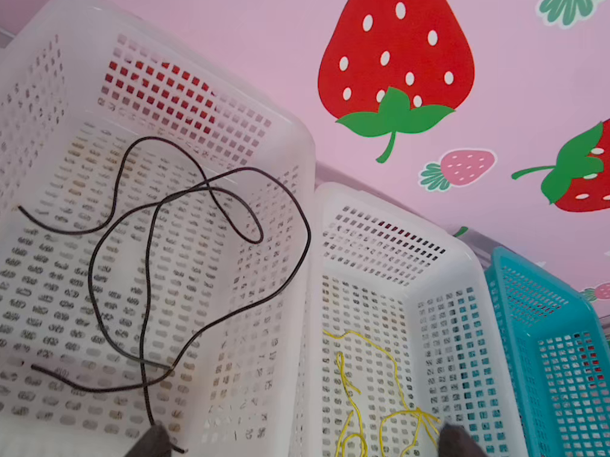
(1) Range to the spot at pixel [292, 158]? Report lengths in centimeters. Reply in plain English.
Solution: The camera sees the spot at pixel [292, 158] at a depth of 43.6 cm.
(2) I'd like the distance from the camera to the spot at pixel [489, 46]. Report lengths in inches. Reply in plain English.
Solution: Along the camera's viewing axis, the spot at pixel [489, 46] is 16.0 in out.
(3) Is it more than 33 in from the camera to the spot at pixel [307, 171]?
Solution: nope
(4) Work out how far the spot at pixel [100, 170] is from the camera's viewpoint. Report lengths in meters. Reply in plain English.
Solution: In this image, the depth of the spot at pixel [100, 170] is roughly 0.396 m.
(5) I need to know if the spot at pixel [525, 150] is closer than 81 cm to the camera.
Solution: yep
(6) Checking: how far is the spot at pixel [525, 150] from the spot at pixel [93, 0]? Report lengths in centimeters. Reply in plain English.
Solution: A string stretched from the spot at pixel [525, 150] to the spot at pixel [93, 0] would measure 49.8 cm.
